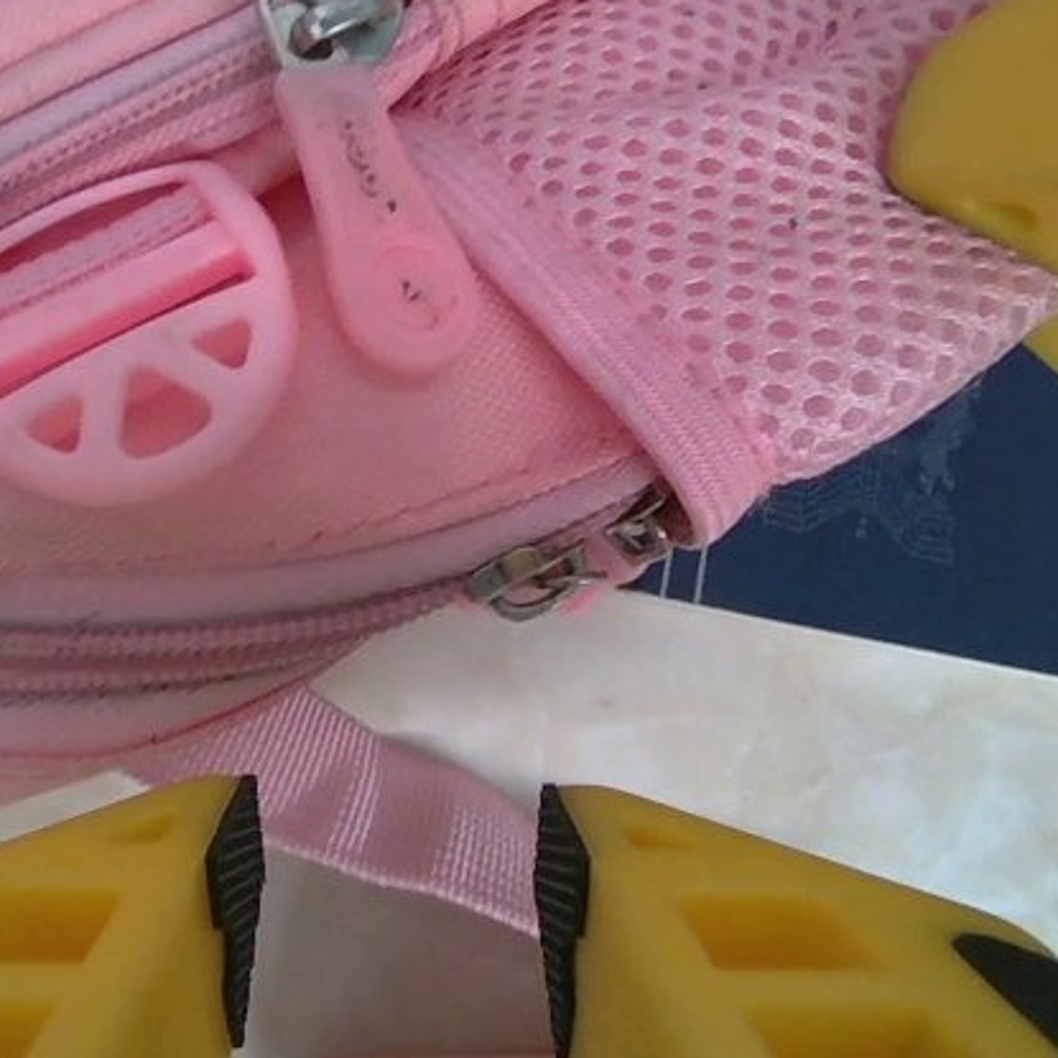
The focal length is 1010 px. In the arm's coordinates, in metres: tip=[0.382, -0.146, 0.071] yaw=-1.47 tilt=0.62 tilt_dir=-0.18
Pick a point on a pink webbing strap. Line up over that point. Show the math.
Pink webbing strap: pixel (360, 827)
Where the gripper would land: (336, 758)
Error right in the image ~ 0.004 m
Error up in the image ~ -0.010 m
Image right, in the arm's axes = (cos(yaw), sin(yaw)) = (cos(-1.47), sin(-1.47)) = (0.101, -0.995)
Image up, in the arm's axes = (-sin(yaw), cos(yaw)) = (0.995, 0.101)
Move = error right * image right + error up * image up = 0.004 * (0.101, -0.995) + (-0.010) * (0.995, 0.101) = (-0.010, -0.005) m
Goal = tip + move = (0.382, -0.146) + (-0.010, -0.005) = (0.372, -0.151) m
Length of the move = sqrt((-0.010)**2 + (-0.005)**2) = 0.011 m
Already lined up (within 0.02 m)? 0.011 < 0.02, so yes
